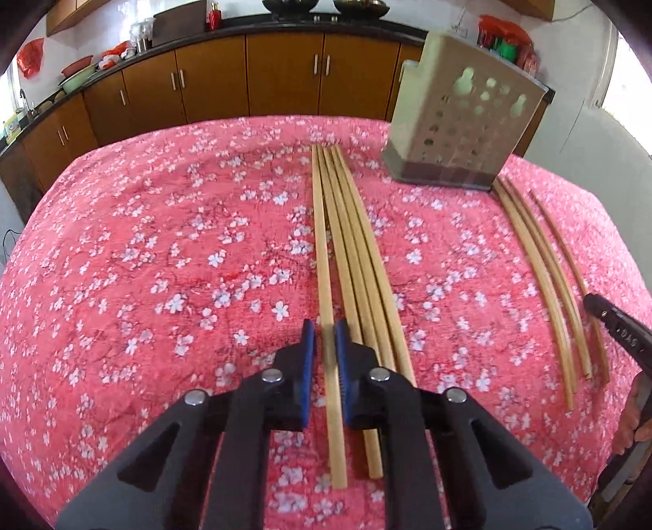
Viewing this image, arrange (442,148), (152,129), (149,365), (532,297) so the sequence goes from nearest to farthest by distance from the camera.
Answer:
1. (149,365)
2. (532,297)
3. (442,148)
4. (152,129)

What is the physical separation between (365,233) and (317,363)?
0.292ft

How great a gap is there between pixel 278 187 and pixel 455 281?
150 mm

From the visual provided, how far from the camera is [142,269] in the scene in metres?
0.138

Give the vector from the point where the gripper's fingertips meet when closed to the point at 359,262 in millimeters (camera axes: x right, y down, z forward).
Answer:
(22, -37, 23)

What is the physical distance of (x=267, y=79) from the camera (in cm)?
97.6

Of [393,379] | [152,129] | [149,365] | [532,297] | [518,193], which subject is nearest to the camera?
[393,379]

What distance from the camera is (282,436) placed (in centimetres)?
9.6

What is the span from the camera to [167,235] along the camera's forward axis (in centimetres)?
15.6

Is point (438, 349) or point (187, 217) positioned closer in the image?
point (438, 349)

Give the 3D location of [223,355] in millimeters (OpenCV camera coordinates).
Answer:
(-52, 46, 116)

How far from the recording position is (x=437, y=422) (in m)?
0.062

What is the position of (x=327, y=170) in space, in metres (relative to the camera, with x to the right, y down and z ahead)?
(0.002, -0.082, 0.205)

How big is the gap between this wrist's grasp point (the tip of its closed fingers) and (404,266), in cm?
6.7

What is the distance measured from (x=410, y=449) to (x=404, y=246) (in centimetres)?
13.8

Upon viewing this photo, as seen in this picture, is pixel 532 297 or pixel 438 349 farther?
pixel 532 297

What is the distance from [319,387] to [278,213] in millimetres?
118

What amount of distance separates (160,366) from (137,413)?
0.033 metres

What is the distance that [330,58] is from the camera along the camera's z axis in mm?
905

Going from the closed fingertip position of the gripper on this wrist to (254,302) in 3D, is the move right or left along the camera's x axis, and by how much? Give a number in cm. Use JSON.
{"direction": "left", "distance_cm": 3.9}

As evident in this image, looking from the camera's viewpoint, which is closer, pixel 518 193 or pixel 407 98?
pixel 407 98

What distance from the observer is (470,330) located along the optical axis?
0.433ft

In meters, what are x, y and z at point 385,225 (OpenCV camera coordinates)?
(0.044, -0.029, 0.175)

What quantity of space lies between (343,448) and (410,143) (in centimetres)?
21.4

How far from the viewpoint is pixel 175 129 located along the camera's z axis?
0.258 m

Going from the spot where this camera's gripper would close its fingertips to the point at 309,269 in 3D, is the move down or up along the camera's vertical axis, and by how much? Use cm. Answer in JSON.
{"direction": "up", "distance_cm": 3.3}

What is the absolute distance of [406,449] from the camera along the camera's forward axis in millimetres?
47
